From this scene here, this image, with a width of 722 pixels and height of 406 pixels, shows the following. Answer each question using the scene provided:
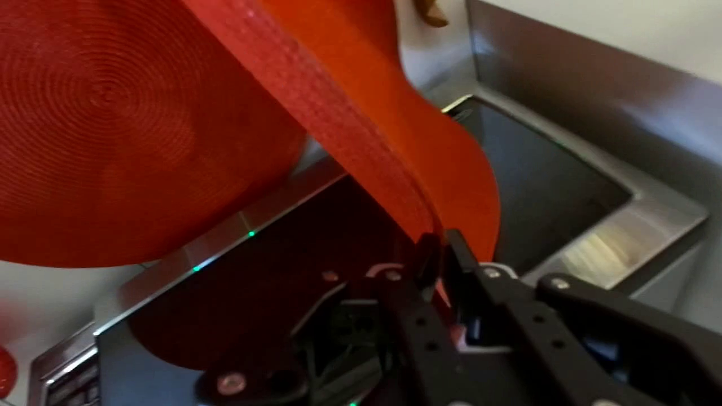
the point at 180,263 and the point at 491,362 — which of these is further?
the point at 180,263

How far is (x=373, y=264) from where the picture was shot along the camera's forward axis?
343mm

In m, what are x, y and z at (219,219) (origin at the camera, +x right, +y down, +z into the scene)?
(-0.151, 0.015, 0.435)

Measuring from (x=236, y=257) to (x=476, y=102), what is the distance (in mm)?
284

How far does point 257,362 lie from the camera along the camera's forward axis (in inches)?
3.55

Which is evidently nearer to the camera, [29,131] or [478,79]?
[29,131]

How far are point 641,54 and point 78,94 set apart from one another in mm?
422

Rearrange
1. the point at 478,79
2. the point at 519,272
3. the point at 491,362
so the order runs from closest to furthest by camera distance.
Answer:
the point at 491,362 < the point at 519,272 < the point at 478,79

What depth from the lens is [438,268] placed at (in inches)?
5.58

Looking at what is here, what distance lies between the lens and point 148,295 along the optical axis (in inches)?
15.34

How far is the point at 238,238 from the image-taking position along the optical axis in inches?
15.73

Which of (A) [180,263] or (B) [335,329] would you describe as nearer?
(B) [335,329]

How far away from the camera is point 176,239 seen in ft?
1.39

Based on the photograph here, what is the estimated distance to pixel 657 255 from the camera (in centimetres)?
27.8

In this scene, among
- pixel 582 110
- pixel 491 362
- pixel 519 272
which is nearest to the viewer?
pixel 491 362

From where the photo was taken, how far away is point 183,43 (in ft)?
1.07

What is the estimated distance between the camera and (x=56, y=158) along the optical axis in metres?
0.33

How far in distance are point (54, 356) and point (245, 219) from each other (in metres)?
0.23

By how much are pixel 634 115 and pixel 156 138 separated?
40.5 centimetres

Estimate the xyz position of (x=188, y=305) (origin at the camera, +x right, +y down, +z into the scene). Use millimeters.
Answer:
(-156, 90, 372)

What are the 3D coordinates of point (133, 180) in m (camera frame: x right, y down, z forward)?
(-0.206, -0.022, 0.372)

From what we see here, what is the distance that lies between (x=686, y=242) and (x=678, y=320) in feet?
0.77

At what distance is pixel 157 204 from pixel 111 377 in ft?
0.51
